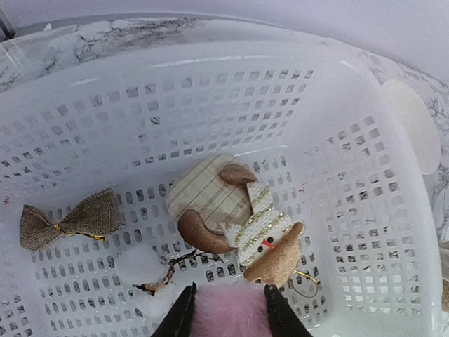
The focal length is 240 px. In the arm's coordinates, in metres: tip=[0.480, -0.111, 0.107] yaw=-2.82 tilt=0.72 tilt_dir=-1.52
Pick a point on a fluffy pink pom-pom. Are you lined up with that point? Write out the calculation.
Fluffy pink pom-pom: at (228, 310)
Going straight down, the gripper lands at: (231, 296)
Error right in the image ≈ -0.005 m
Error up in the image ≈ 0.001 m
Image right, in the arm's axes = (cos(yaw), sin(yaw)) = (cos(-2.82), sin(-2.82)) = (-0.949, -0.316)
Image up, in the arm's axes = (-sin(yaw), cos(yaw)) = (0.316, -0.949)
Move = error right × image right + error up × image up = -0.005 × (-0.949, -0.316) + 0.001 × (0.316, -0.949) = (0.005, 0.001) m
New position = tip + move = (0.480, -0.111) + (0.005, 0.001) = (0.485, -0.110) m
Distance to move = √(0.005² + 0.001²) = 0.005 m
Lined up (within 0.02 m)? 0.005 < 0.02, so yes
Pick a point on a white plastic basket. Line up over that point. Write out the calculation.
White plastic basket: at (123, 122)
Going straight down, the gripper lands at: (231, 296)
Error right in the image ≈ -0.059 m
Error up in the image ≈ 0.094 m
Image right, in the arm's axes = (cos(yaw), sin(yaw)) = (cos(-2.82), sin(-2.82)) = (-0.949, -0.316)
Image up, in the arm's axes = (-sin(yaw), cos(yaw)) = (0.316, -0.949)
Move = error right × image right + error up × image up = -0.059 × (-0.949, -0.316) + 0.094 × (0.316, -0.949) = (0.086, -0.071) m
New position = tip + move = (0.480, -0.111) + (0.086, -0.071) = (0.566, -0.182) m
Distance to move = √(0.086² + (-0.071)²) = 0.112 m
Lined up before moving (within 0.02 m)? 0.112 ≥ 0.02, so no
